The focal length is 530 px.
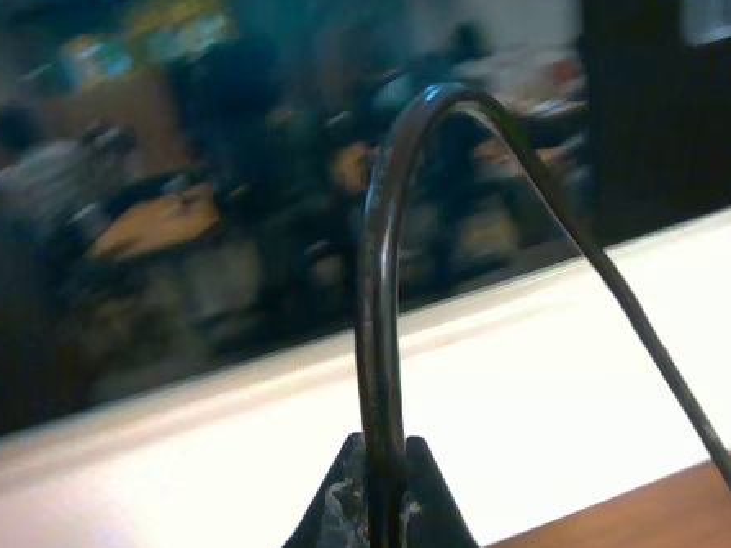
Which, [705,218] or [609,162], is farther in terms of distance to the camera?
[705,218]

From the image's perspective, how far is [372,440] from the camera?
79mm

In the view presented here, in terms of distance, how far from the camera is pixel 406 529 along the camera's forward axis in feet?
0.20

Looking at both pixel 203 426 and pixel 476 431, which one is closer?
pixel 203 426

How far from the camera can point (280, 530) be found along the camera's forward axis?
694 millimetres

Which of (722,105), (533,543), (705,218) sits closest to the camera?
(722,105)

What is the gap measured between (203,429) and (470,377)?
0.32 meters

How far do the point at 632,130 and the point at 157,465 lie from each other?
0.68 m

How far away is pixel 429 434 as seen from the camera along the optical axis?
68.3 cm

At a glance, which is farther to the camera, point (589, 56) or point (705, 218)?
point (705, 218)

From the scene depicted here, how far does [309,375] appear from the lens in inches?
24.23

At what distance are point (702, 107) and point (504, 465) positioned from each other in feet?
1.74

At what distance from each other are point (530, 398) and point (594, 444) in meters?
0.15

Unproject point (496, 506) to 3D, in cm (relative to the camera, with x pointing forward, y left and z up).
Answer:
(75.6, -19.0, -33.7)

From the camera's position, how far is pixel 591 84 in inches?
23.07

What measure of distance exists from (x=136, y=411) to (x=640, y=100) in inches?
26.72

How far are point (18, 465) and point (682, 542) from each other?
0.84 m

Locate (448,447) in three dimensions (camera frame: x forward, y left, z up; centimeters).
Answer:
(69.9, -11.1, -23.1)

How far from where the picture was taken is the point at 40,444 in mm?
606

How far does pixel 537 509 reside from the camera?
2.547ft

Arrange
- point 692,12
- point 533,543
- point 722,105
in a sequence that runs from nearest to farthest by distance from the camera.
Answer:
point 692,12, point 722,105, point 533,543

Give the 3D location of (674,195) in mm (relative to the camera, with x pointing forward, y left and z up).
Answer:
(660, -399, 101)

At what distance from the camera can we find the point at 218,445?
2.062 feet
